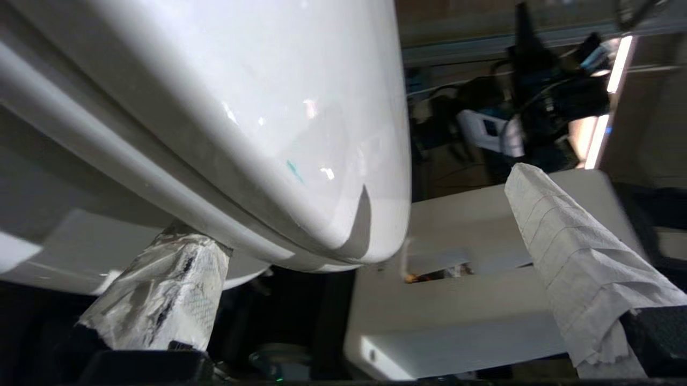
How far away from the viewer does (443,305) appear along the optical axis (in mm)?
320

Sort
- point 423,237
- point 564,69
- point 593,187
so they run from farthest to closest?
point 564,69
point 423,237
point 593,187

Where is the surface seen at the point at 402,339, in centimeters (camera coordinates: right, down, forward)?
(5.6, 13.5, 32.9)

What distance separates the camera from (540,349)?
33.9 cm

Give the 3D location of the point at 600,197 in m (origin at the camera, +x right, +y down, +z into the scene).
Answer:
(0.226, 0.001, 0.306)

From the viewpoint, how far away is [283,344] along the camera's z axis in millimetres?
400

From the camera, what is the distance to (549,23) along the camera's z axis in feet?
4.136

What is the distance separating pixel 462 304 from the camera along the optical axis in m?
0.315

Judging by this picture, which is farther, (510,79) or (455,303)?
(510,79)

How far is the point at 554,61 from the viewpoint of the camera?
1.727ft

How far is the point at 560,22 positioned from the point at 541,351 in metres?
1.323

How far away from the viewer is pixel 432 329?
31.3cm

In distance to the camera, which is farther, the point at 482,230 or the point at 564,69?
the point at 564,69

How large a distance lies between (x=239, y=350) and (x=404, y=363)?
0.251m

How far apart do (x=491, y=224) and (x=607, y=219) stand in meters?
0.103

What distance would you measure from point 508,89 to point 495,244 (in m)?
0.340

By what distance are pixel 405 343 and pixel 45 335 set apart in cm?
33.6

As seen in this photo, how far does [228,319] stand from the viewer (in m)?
0.497

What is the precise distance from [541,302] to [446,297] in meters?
0.078

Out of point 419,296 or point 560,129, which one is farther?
point 560,129

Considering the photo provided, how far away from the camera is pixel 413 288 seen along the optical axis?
342 mm

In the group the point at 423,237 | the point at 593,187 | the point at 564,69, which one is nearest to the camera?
the point at 593,187

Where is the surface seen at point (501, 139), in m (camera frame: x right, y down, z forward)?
(0.268, -0.098, 0.593)
